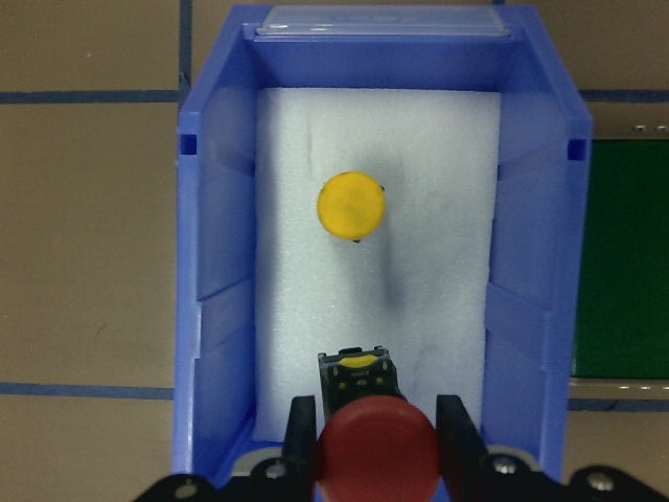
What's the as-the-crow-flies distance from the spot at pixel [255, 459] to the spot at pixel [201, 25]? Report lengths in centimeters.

35.4cm

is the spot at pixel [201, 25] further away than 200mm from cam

Yes

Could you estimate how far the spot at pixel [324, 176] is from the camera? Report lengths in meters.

0.350m

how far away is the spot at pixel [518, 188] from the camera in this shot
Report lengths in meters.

0.300m

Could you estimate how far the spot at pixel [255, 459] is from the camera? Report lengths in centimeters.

12.1cm

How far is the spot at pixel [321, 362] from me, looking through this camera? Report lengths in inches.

7.9in

